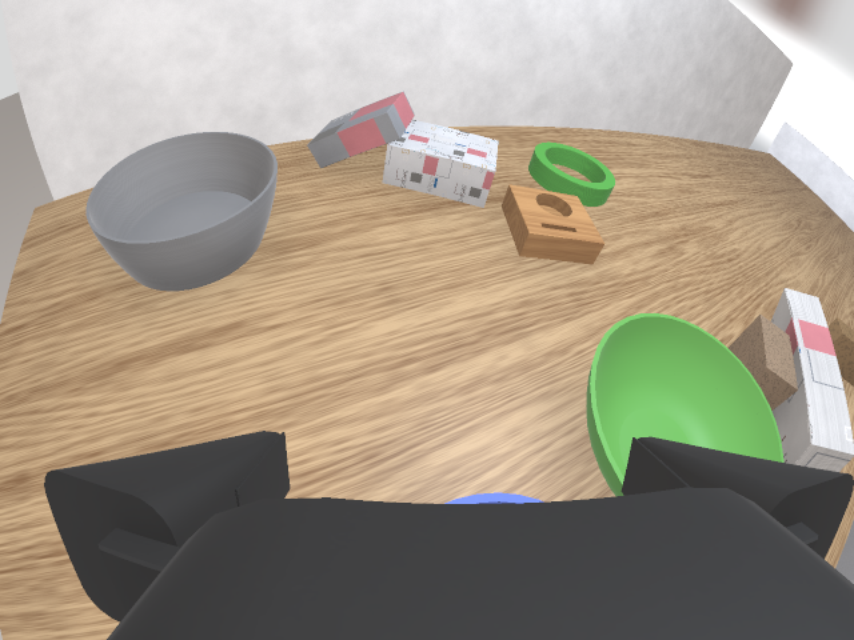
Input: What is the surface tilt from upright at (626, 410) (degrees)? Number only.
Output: 83
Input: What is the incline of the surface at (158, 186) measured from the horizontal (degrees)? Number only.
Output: 73
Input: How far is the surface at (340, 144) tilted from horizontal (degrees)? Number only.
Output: 90
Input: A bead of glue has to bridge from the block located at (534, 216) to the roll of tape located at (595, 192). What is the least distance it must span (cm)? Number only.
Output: 3
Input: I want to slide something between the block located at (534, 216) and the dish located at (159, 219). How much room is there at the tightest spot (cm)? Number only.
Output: 20
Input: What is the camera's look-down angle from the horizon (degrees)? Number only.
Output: 49
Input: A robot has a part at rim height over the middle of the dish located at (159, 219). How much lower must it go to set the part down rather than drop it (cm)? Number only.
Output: 5
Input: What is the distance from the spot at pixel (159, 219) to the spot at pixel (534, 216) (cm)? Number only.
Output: 32
